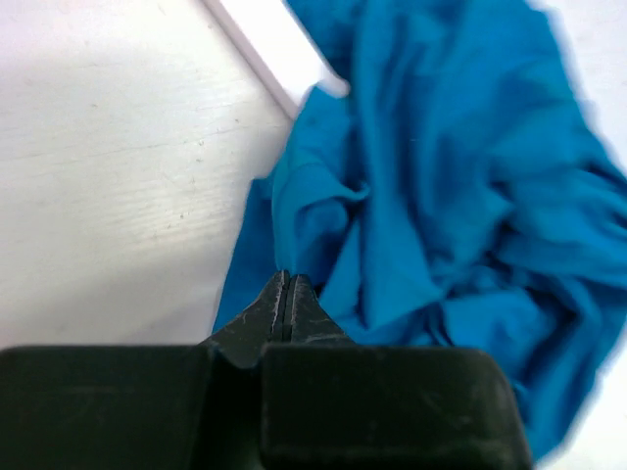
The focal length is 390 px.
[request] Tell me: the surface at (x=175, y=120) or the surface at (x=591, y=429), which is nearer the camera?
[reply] The surface at (x=175, y=120).
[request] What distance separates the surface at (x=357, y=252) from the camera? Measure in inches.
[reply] 7.0 inches.
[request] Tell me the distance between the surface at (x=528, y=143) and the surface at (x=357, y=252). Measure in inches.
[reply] 3.8 inches.
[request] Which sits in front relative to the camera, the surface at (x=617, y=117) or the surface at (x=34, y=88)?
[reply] The surface at (x=34, y=88).
